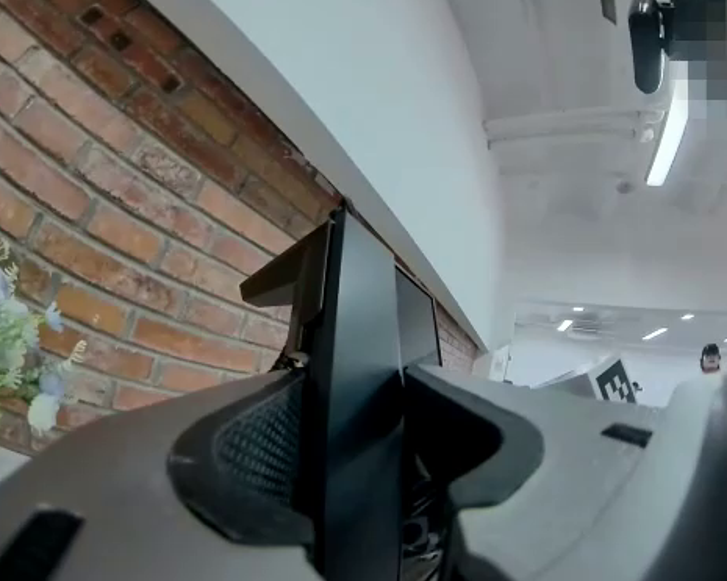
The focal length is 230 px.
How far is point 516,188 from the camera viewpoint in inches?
76.84

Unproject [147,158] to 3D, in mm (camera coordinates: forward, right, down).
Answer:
(237, -321, -184)

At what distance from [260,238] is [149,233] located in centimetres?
19.6

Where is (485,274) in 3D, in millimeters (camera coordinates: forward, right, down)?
(1554, 850, -97)

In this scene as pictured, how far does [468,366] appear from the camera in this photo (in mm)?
2303

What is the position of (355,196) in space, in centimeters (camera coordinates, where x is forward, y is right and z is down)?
(50.4, -1.7, -21.3)

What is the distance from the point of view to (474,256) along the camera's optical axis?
1.247 meters

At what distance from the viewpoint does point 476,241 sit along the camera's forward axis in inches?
49.49

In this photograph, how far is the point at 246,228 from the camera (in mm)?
396

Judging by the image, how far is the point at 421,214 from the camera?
0.647m

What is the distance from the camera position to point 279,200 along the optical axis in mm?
437

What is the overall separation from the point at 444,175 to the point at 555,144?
1.447 meters

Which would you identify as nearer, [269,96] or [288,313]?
[269,96]

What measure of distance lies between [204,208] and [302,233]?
21.6cm

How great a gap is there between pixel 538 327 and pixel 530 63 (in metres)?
4.754

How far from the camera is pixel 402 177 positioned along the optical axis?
540mm

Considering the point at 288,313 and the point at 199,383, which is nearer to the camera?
the point at 199,383

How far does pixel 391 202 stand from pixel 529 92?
1910mm

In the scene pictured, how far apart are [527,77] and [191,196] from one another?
2.211 metres

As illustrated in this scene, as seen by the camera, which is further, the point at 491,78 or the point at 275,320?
the point at 491,78

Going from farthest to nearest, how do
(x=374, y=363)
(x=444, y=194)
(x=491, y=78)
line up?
1. (x=491, y=78)
2. (x=444, y=194)
3. (x=374, y=363)

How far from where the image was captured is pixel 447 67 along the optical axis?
0.790 meters

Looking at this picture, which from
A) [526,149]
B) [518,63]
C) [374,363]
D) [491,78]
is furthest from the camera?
[526,149]
